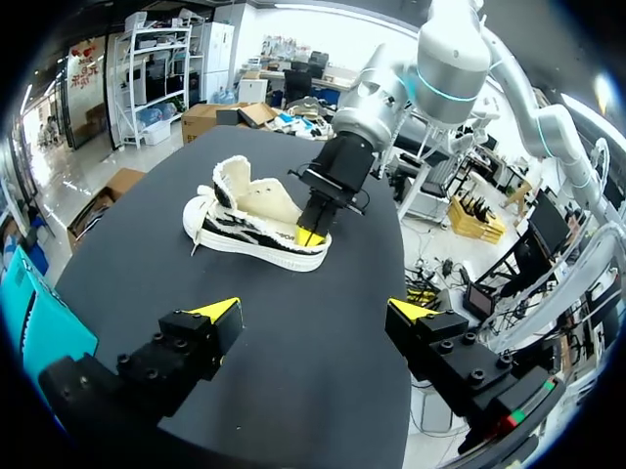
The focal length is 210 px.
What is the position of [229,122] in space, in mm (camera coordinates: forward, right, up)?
(1300, -638, 797)

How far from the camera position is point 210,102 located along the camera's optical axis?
2.988 metres

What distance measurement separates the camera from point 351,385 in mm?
212

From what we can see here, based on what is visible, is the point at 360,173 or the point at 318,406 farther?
the point at 360,173

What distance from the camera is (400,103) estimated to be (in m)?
0.253

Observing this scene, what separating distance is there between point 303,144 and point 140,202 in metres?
0.546

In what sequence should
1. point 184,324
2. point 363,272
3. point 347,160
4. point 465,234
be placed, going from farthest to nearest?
1. point 465,234
2. point 363,272
3. point 347,160
4. point 184,324

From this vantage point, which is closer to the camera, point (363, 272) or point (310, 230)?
point (310, 230)

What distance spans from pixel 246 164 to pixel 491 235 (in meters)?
2.829

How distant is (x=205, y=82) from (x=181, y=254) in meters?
3.954

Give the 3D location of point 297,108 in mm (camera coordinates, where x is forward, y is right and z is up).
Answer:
(1403, -133, 931)

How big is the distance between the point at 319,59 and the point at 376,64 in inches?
170.14

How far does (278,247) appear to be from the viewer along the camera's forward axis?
30.5 centimetres

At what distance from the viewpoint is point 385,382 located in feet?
0.715

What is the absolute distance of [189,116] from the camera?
1364 millimetres

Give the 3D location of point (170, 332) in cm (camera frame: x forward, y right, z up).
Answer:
(6.1, -5.9, -4.2)

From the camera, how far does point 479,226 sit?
177.4 cm

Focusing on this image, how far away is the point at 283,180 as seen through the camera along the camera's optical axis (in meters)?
0.496

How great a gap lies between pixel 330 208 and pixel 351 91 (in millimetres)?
194

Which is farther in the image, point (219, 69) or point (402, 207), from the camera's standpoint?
point (219, 69)

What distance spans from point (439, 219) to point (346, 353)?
1.987m

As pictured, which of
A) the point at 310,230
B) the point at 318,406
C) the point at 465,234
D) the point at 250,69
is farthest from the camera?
the point at 250,69

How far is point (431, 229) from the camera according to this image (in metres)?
1.822
